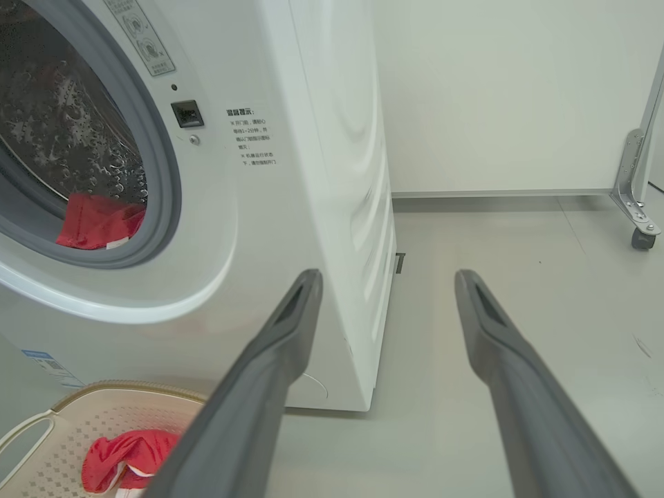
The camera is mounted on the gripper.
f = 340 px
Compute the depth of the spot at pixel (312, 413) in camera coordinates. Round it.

around 56 cm

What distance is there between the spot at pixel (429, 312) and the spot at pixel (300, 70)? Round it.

around 54 cm

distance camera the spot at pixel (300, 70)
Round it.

around 29 cm

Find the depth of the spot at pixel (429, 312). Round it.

around 69 cm

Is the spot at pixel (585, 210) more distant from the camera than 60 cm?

yes

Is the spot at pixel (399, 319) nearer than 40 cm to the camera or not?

no

